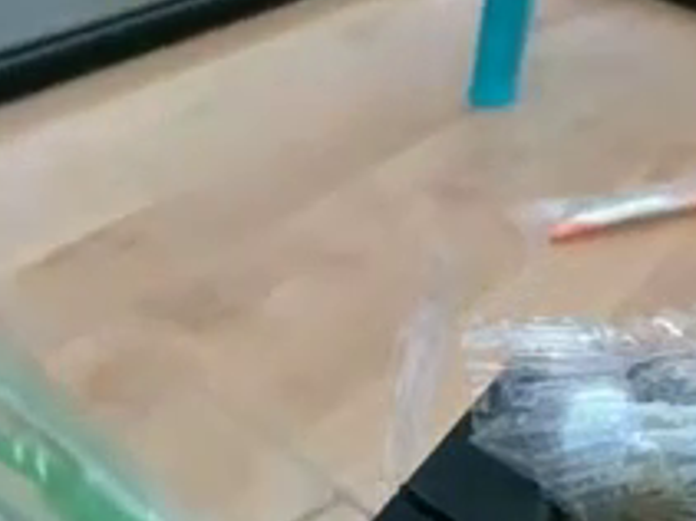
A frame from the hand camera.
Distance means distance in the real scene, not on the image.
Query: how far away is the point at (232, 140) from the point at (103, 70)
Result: 3.8in.
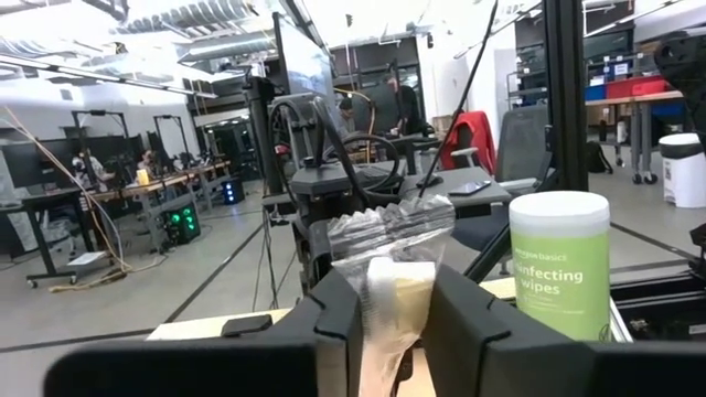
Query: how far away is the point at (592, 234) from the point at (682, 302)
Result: 10.8in.
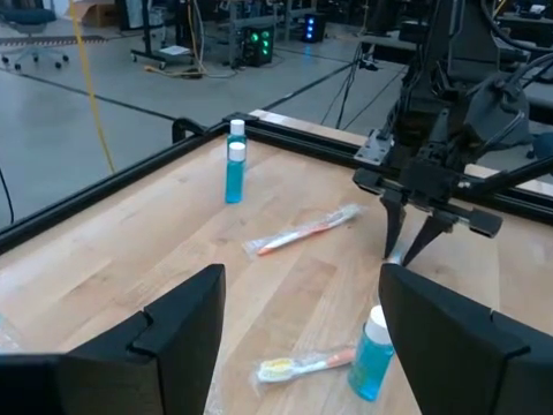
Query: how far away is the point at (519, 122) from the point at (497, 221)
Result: 4.4in.
